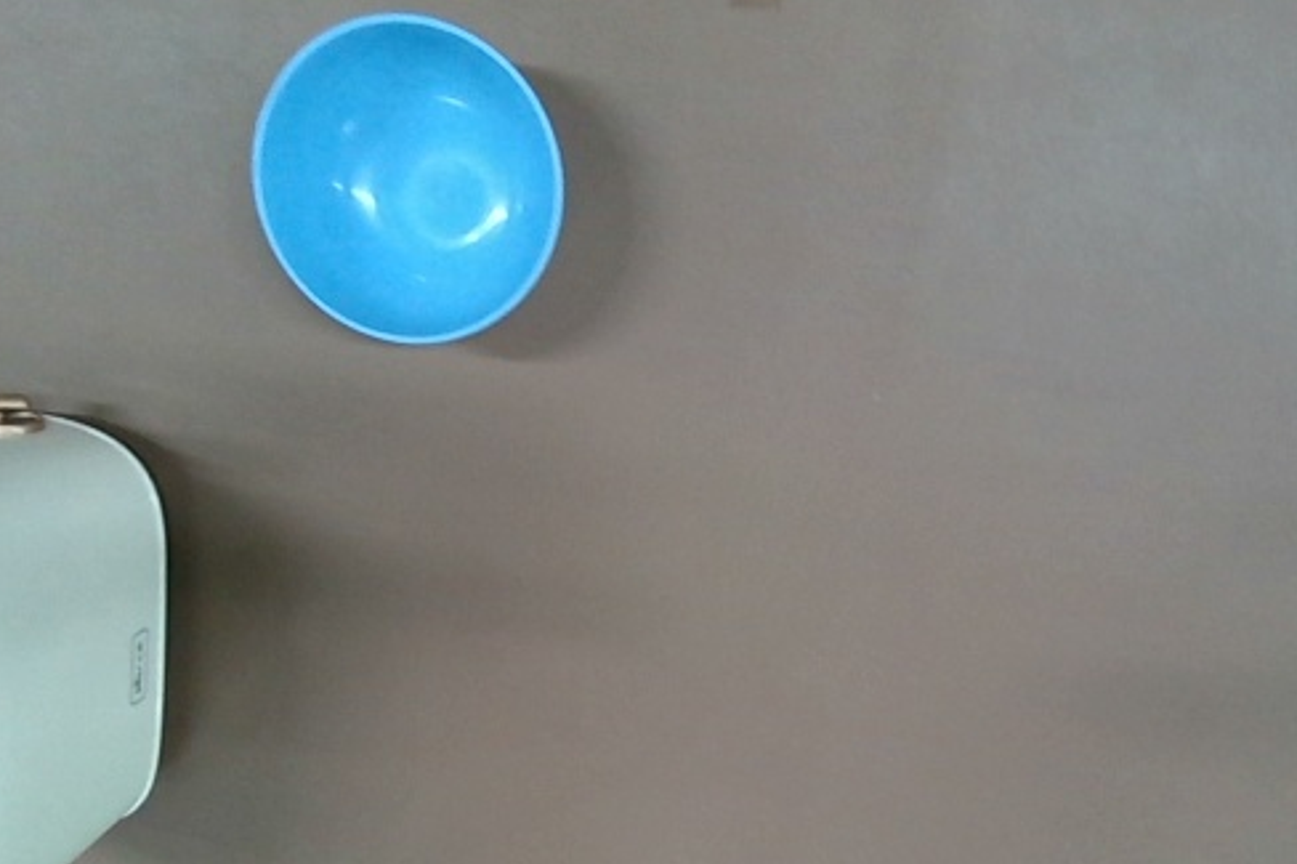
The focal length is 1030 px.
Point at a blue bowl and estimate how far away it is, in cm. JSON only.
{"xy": [405, 144], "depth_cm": 47.4}
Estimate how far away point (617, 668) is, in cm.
55.9
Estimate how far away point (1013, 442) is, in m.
0.516
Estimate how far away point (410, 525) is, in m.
0.541
